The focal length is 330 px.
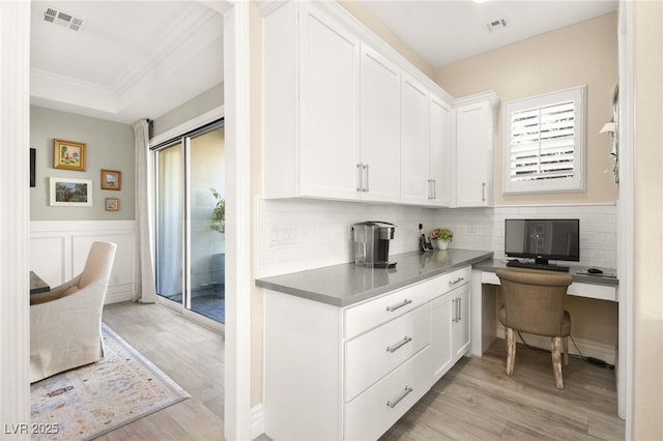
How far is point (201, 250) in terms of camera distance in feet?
13.4

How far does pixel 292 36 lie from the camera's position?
1.77 m

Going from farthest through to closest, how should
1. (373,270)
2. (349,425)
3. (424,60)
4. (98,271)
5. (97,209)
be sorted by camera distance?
(97,209) > (424,60) > (98,271) > (373,270) > (349,425)

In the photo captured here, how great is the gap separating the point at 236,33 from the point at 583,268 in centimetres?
326

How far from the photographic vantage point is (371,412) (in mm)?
1652

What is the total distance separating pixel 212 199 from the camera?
397cm

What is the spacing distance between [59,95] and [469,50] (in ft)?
15.5

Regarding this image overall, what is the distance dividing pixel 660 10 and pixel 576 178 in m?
2.52

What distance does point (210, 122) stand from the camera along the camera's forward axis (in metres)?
3.70

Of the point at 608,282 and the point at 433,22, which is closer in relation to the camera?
the point at 608,282

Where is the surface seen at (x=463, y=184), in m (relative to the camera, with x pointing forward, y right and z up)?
(3.39, 1.37, 0.37)

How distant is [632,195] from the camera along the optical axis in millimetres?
969

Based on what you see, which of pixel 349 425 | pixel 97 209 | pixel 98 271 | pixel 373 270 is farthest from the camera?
pixel 97 209

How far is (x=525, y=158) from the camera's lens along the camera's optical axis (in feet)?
10.6

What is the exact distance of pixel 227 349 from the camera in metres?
1.86

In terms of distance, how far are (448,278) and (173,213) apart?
12.3 ft

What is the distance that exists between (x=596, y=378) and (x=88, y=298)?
4.10 metres

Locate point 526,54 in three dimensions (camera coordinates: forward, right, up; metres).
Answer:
(3.25, 1.94, 1.66)

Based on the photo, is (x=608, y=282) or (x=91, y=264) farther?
(x=91, y=264)

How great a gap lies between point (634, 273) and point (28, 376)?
2.09 metres

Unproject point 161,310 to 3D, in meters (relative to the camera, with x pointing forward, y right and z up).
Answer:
(4.39, -2.29, -1.21)

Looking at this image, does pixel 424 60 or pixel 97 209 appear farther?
pixel 97 209

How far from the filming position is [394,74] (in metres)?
2.47
